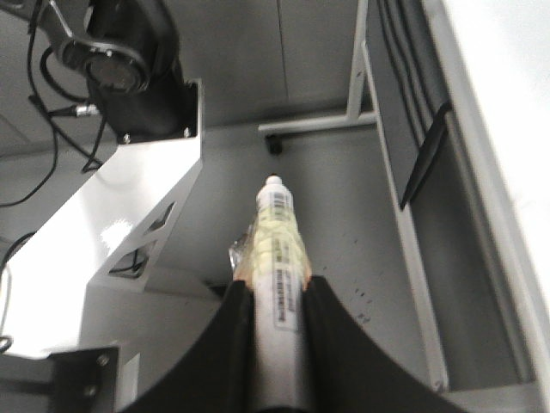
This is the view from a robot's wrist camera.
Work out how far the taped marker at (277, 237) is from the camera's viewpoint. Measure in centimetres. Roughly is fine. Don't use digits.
Thirteen centimetres.
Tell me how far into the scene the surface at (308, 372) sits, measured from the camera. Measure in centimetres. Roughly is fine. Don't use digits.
Nine centimetres.
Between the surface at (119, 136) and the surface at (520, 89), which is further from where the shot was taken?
The surface at (119, 136).
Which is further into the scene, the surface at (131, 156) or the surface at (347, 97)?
The surface at (347, 97).
